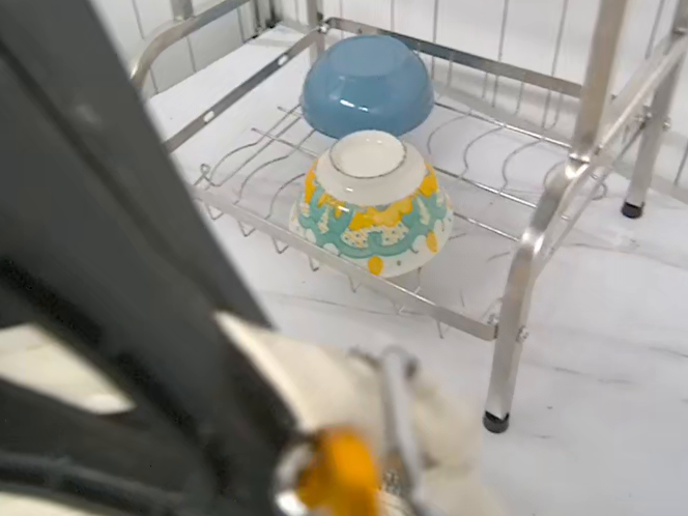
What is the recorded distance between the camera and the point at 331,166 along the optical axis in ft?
1.559

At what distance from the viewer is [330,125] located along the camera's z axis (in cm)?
57.6

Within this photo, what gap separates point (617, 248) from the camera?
0.554m

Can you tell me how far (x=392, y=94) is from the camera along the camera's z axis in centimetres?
56.1

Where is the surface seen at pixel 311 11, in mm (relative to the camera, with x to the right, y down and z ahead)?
(-35, -216, 648)

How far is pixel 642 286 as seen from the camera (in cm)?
52.7

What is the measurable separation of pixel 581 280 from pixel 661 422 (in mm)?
115

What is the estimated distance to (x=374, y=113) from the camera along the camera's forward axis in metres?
0.560

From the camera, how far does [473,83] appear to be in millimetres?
680

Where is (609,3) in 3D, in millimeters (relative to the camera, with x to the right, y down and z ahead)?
(119, -109, 327)

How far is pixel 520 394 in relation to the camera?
0.470 m

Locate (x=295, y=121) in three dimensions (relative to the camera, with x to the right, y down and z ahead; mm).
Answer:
(-52, -126, 682)

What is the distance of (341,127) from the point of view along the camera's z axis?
0.571 meters

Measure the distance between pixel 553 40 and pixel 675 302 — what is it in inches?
9.74
